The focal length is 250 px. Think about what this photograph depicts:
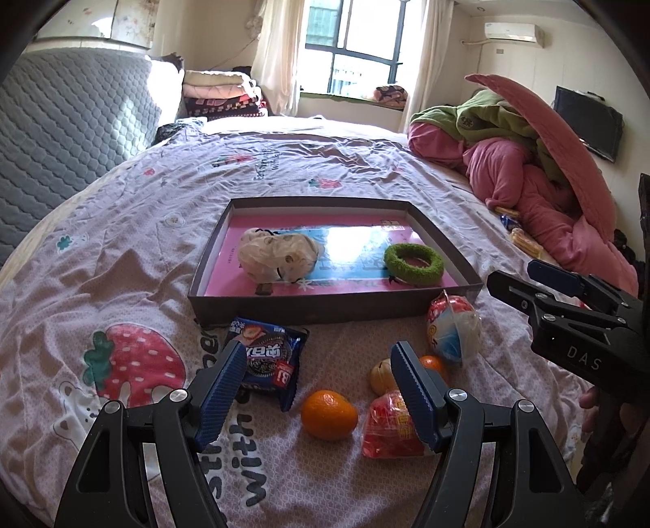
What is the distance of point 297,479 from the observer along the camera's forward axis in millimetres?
124

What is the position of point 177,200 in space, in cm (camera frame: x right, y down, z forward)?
(-26.2, -14.3, 38.7)

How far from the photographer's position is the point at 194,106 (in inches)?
52.87

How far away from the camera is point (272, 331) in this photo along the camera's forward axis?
18.7 cm

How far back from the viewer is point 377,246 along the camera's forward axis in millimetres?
336

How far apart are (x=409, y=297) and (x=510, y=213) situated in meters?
0.557

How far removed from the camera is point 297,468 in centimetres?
13.0

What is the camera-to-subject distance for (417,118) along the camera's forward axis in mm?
929

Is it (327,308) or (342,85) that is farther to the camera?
(342,85)

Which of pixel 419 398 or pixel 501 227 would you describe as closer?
pixel 419 398

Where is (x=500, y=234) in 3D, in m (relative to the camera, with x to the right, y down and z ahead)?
(0.394, -0.098, 0.442)

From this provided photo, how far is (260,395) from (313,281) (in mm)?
135

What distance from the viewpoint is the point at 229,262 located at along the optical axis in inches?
11.11

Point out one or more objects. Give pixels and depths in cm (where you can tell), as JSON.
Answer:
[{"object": "wrapped red-and-white ball", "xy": [451, 329], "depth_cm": 18.1}, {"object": "blue cookie packet", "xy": [268, 362], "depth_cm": 16.6}, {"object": "cream scrunchie", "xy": [276, 256], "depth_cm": 22.4}, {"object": "pale round fruit", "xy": [382, 376], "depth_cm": 17.7}, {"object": "red packet", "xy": [390, 431], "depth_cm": 12.8}, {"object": "green ring", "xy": [414, 264]}]

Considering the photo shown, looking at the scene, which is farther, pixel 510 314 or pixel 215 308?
pixel 510 314

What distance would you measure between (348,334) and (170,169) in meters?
0.596

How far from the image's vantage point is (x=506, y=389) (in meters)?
0.176

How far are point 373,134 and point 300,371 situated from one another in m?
1.262
